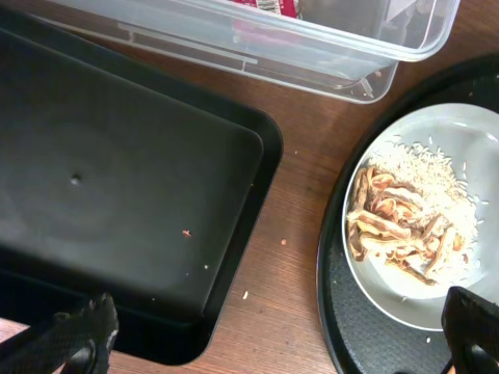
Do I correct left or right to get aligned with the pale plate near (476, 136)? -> right
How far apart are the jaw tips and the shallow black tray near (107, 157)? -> 0.216 metres
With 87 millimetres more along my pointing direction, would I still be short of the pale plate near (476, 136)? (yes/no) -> yes
